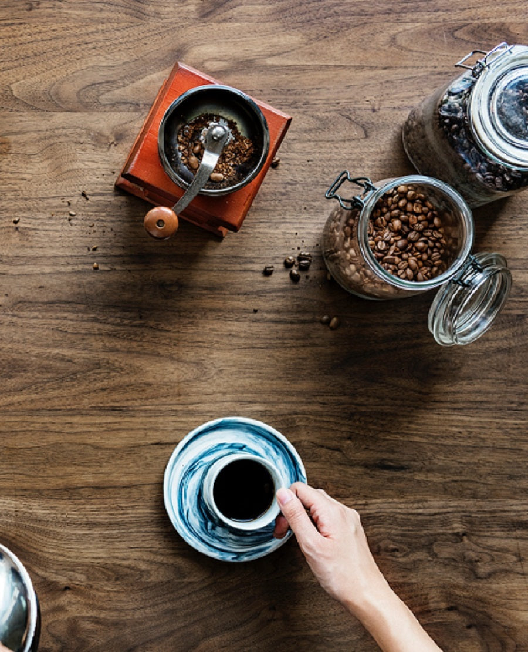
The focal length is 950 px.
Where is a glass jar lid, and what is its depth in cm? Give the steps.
Pixel: (470, 300)
Opposite edges: (438, 343), (503, 256)
Span in the image = sqrt((503 - 438)^2 + (343 - 256)^2) = 109 px
Physical span: about 10.2 cm
Depth = focal length * physical span / span in the image = 950 * 10.2 / 109 = 88.9 cm
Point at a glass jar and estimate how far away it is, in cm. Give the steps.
Pixel: (415, 252)
Opposite edges: (327, 191), (498, 310)
Span in the image = sqrt((498 - 327)^2 + (310 - 191)^2) = 208 px
Physical span: about 19.4 cm
Depth = focal length * physical span / span in the image = 950 * 19.4 / 208 = 88.6 cm
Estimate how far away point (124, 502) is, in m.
0.918
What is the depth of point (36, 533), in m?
0.910
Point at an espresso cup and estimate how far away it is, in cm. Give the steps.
Pixel: (242, 491)
Opposite edges: (215, 461), (271, 522)
Span in the image = sqrt((271 - 215)^2 + (522 - 461)^2) = 83 px
Physical span: about 7.5 cm
Depth = focal length * physical span / span in the image = 950 * 7.5 / 83 = 85.8 cm
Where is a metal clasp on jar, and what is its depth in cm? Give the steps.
Pixel: (484, 59)
Opposite edges: (456, 66), (512, 46)
Span in the image = sqrt((512 - 456)^2 + (66 - 46)^2) = 59 px
Physical span: about 5.5 cm
Depth = focal length * physical span / span in the image = 950 * 5.5 / 59 = 88.6 cm
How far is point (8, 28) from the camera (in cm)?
91.7
